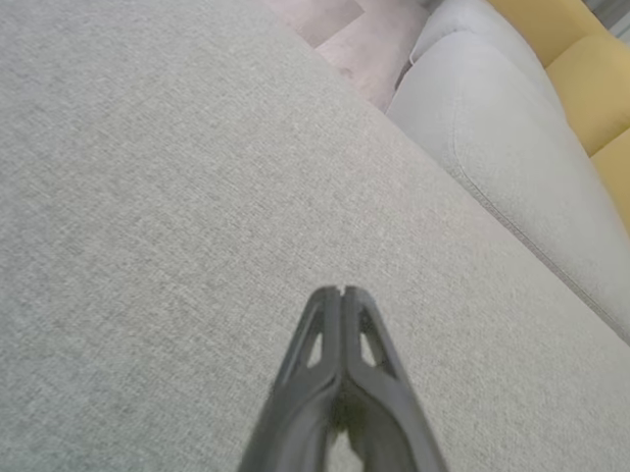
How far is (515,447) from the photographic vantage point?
9.24 inches

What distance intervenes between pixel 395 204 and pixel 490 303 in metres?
0.088

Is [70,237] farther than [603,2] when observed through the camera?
No

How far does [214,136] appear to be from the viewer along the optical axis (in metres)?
0.245

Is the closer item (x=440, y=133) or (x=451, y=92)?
(x=440, y=133)

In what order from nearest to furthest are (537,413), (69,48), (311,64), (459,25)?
(69,48) < (537,413) < (311,64) < (459,25)

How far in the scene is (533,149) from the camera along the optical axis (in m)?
0.807

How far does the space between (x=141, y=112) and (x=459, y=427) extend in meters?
0.201

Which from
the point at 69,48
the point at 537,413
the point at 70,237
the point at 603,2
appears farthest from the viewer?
the point at 603,2

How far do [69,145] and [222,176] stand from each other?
0.063 meters

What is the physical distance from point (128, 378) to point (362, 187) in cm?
18.9

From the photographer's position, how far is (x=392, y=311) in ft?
0.793

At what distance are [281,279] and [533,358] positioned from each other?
184mm

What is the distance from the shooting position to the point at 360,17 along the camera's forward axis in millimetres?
2123

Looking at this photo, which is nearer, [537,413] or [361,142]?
[537,413]

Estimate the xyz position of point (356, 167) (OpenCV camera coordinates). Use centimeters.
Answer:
(2.6, -4.3, 31.5)

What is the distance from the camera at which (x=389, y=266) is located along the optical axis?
0.263 m

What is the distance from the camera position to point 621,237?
2.959 feet

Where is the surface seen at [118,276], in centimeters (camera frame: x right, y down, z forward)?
(-6.5, 1.4, 16.8)

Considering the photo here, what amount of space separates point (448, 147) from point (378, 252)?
1.476 ft

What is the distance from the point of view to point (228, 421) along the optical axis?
0.160 meters

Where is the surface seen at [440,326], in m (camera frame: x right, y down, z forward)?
(0.066, 0.048, 0.258)

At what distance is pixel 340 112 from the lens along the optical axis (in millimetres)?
360
